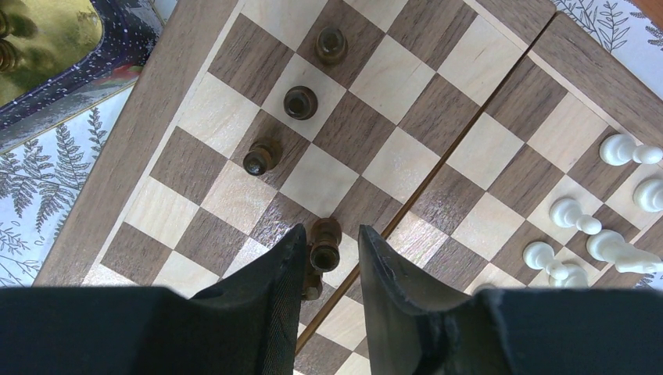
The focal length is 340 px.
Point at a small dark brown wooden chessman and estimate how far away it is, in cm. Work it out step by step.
Location: (300, 101)
Opposite edges: (300, 86), (300, 119)
Size in pixels = 119 − 86 = 33 px
Actual size ≈ 1.4 cm
Depth = focal length × actual size / size in pixels = 340 × 1.4 / 33 = 14.4 cm
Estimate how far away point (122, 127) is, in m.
0.17
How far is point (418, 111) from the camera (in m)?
0.16
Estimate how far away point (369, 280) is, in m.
0.10
